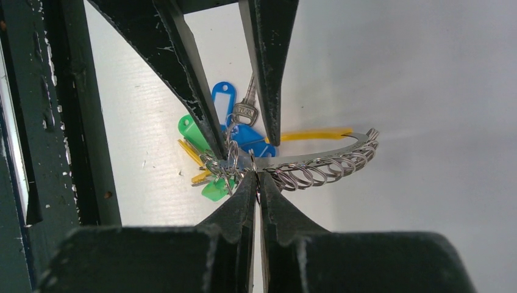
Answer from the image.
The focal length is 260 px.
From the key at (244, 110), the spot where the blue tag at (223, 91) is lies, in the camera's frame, 2 centimetres left, 2 centimetres up and 0 centimetres forward.
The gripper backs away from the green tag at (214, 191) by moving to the right.
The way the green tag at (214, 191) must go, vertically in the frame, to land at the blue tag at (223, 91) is up.
